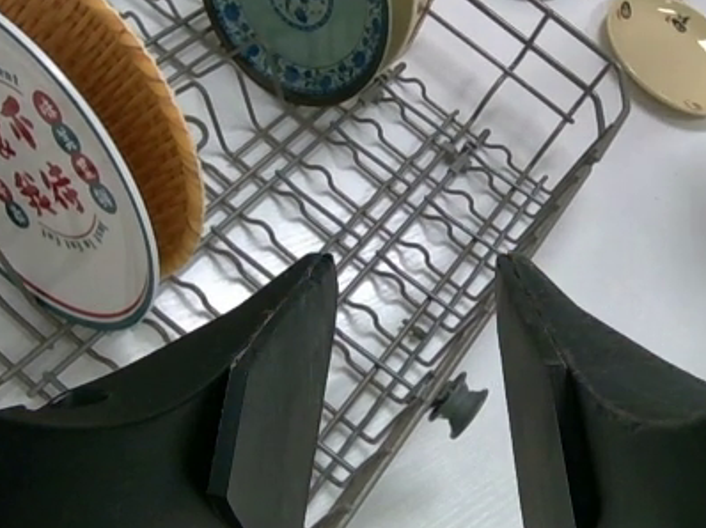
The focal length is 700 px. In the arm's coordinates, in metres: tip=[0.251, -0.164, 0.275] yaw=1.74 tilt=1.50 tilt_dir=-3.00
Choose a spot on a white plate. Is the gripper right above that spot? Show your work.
White plate: at (2, 142)
Going straight down, the gripper lands at: (259, 499)
Offset right in the picture: about -0.145 m
Offset up in the picture: about 0.125 m
Picture right, in the arm's axes = (cos(yaw), sin(yaw)) = (cos(1.74), sin(1.74)) = (-0.168, 0.986)
Picture up, in the arm's axes = (-sin(yaw), cos(yaw)) = (-0.986, -0.168)
Move = offset right * picture right + offset up * picture up = -0.145 * (-0.168, 0.986) + 0.125 * (-0.986, -0.168) = (-0.099, -0.164) m
Goal = tip + move = (0.251, -0.164) + (-0.099, -0.164) = (0.152, -0.328) m
Distance to move = sqrt((-0.099)^2 + (-0.164)^2) = 0.192 m
Lined up (within 0.02 m)? 0.192 >= 0.02, so no
